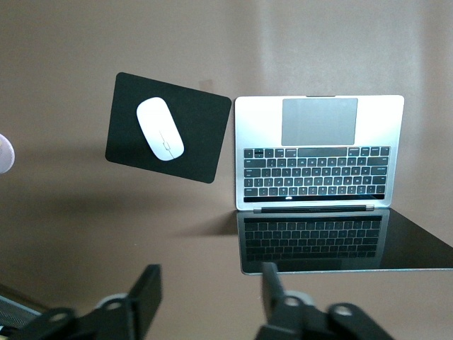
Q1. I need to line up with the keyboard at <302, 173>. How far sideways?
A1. Right 14.7 cm.

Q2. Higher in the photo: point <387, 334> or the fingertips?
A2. The fingertips.

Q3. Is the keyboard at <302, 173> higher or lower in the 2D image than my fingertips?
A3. Higher.

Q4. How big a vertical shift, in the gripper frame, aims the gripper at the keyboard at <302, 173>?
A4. Up 3.0 cm.

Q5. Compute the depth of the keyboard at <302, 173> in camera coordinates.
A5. 51.1 cm.

